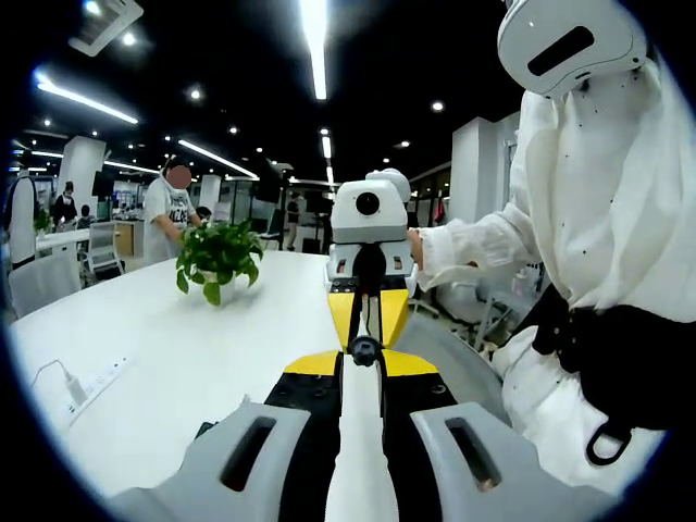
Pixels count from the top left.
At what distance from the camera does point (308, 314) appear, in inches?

30.0 inches

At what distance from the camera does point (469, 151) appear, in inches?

94.0 inches

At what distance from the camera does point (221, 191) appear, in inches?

209.0 inches

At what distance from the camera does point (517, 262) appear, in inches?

12.2 inches

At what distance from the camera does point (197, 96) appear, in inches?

97.3 inches

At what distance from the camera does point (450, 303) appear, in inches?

85.9 inches

